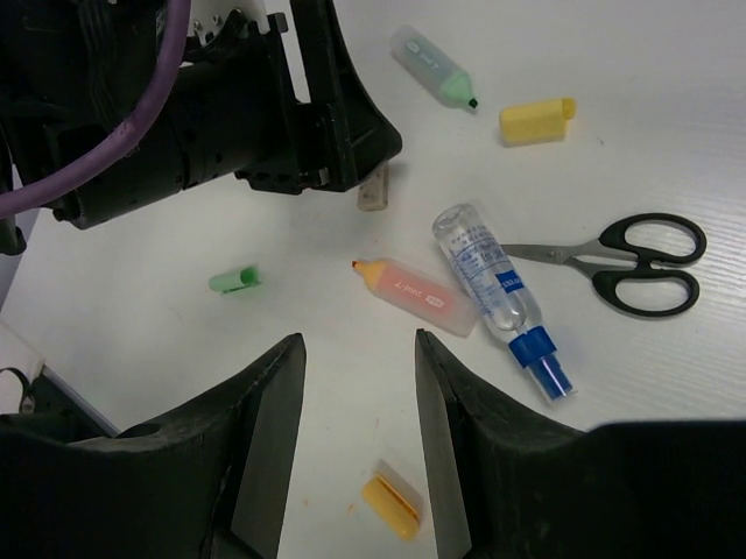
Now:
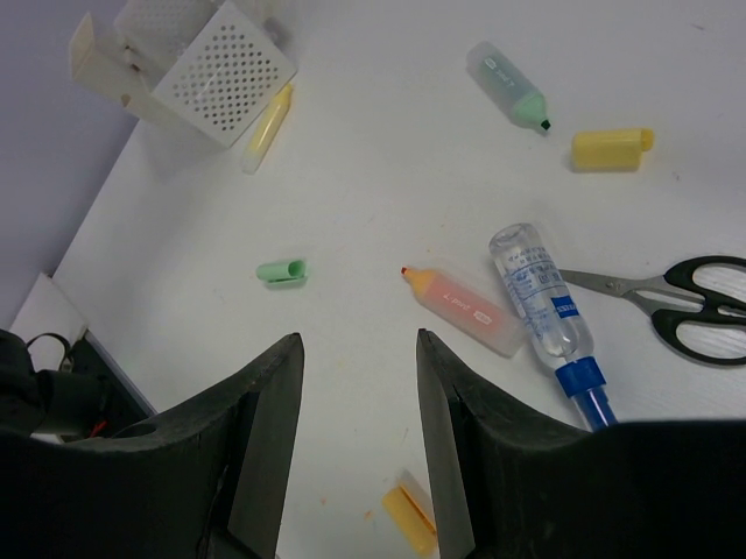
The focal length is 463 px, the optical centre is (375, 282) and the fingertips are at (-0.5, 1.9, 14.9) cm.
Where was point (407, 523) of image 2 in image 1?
[388, 511]
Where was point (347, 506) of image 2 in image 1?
[330, 503]
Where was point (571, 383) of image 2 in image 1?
[524, 354]
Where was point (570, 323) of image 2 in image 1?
[517, 296]
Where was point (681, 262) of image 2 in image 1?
[613, 224]
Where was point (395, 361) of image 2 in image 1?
[357, 355]
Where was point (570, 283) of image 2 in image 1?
[513, 256]
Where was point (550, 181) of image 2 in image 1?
[484, 158]
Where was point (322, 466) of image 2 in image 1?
[301, 469]
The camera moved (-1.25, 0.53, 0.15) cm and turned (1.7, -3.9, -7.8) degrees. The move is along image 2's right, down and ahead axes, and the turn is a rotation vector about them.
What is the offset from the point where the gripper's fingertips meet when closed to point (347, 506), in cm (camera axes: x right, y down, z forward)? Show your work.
Match in image 1: (330, 503)
Lens distortion: small, but the parallax is too slight for a reliable depth
Estimated depth ≈ 31.8 cm
Right of the camera = (x - centre x) × depth / focal length = (347 - 375) × 31.8 / 463 = -1.9 cm
Down from the camera = (y - centre y) × depth / focal length = (506 - 282) × 31.8 / 463 = 15.4 cm
From the fingertips = (right, down, depth) - fingertips = (-1.9, 15.4, 31.8) - (-0.5, 1.9, 14.9) = (-1.4, 13.5, 16.9) cm
Would closing now pinch that exact spot? no
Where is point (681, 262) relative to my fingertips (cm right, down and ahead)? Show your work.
Match in image 1: (613, 224)
Lens distortion: small, but the parallax is too slight for a reliable depth
Estimated depth ≈ 25.6 cm
Right of the camera ≈ 17.2 cm
Down from the camera ≈ -1.1 cm
From the fingertips = (right, down, depth) - fingertips = (17.2, -1.1, 25.6) - (-0.5, 1.9, 14.9) = (17.7, -3.0, 10.7) cm
Would closing now pinch that exact spot? no
